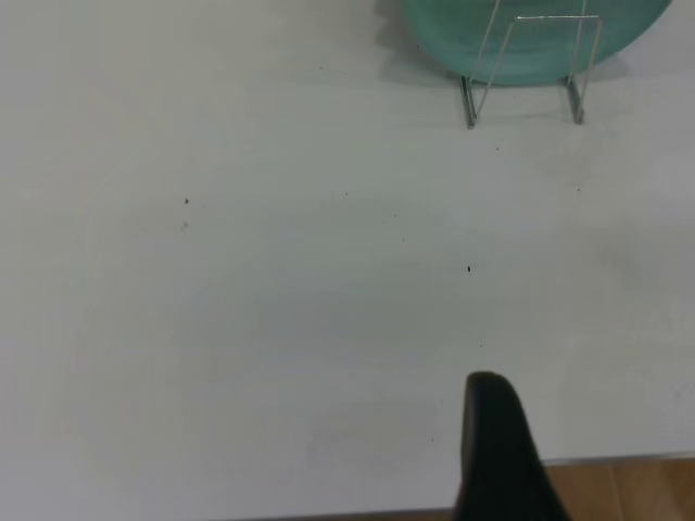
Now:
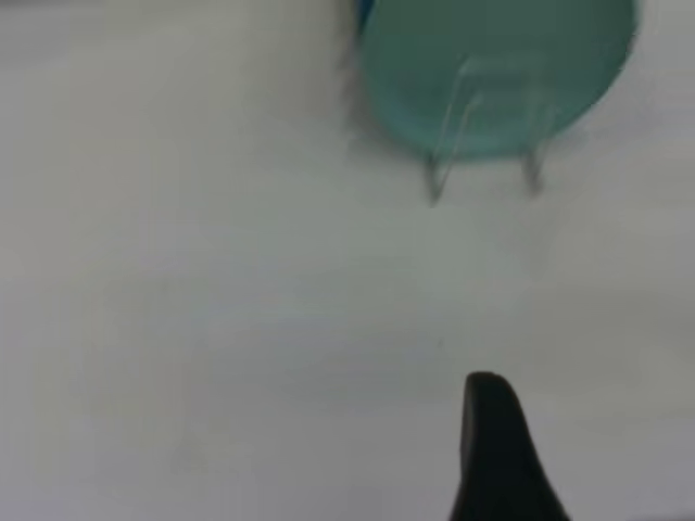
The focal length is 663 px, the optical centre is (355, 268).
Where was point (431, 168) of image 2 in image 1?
[467, 93]
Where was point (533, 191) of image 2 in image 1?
[571, 122]
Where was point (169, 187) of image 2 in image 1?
[196, 103]
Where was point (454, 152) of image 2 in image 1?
[491, 78]
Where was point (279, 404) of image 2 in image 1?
[303, 325]
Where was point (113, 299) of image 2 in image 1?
[139, 214]
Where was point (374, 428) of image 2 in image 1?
[396, 353]
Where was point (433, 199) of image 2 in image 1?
[469, 126]
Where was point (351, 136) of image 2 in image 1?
[384, 57]
